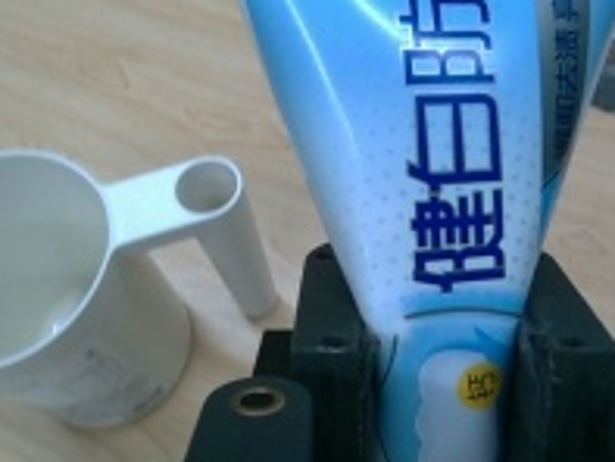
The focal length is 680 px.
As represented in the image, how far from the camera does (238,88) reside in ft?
1.181

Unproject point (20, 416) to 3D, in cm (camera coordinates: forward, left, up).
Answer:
(29.8, 12.2, -8.0)

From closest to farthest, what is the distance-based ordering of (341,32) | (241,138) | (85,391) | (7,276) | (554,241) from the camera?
(341,32) → (85,391) → (7,276) → (554,241) → (241,138)

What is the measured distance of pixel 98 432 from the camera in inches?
11.21

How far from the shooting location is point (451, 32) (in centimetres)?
7.4

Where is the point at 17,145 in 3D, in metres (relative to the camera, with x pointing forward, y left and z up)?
(0.362, 0.148, 0.044)

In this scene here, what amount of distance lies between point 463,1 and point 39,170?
0.190 meters

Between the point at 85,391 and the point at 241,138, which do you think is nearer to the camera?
the point at 85,391

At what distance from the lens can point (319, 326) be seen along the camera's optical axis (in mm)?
80

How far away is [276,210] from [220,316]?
0.057m

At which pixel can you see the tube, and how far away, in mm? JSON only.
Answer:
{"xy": [438, 170], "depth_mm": 76}

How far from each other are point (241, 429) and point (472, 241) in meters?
0.033

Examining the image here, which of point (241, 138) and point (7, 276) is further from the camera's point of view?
point (241, 138)

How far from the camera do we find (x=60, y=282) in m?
0.286

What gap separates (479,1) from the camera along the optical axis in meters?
0.074

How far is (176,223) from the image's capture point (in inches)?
8.19

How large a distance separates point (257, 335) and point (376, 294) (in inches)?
8.58

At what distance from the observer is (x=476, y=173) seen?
0.076 metres
